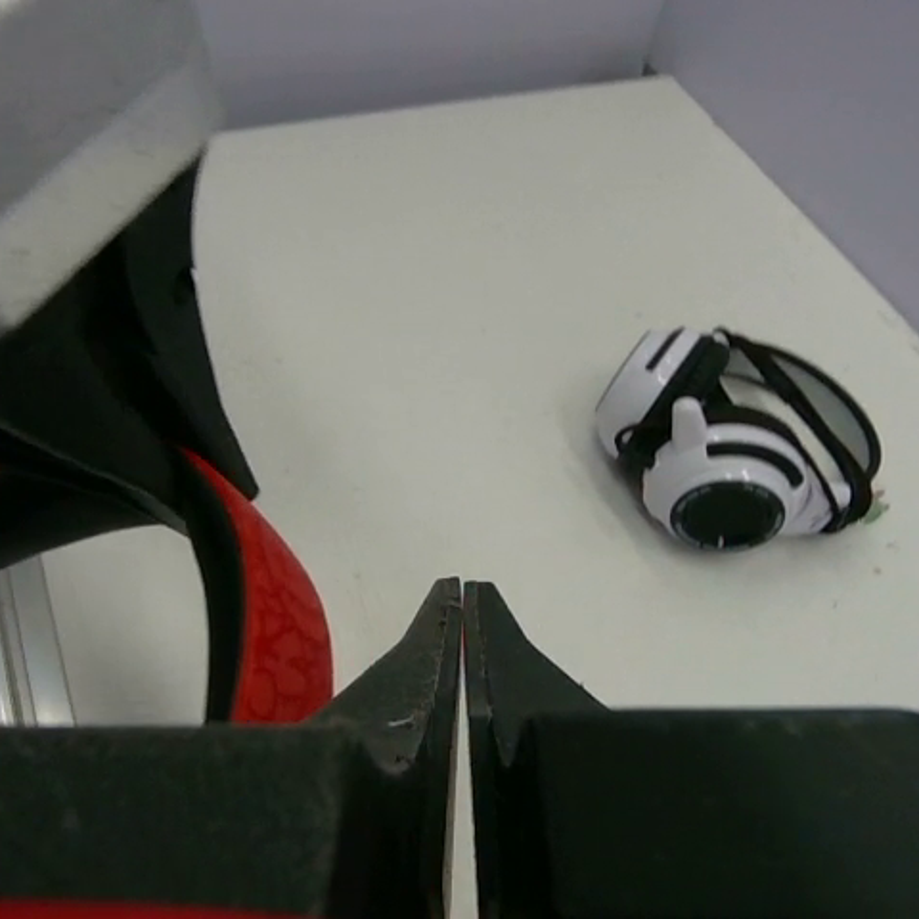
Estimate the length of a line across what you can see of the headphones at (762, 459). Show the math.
Actual size ≈ 18.6 cm
Edges: (609, 383), (867, 512)
Size in the image = √((867 - 609)² + (512 - 383)²) = 288 px
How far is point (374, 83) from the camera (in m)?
0.725
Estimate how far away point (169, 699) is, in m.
0.391
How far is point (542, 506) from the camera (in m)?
0.492
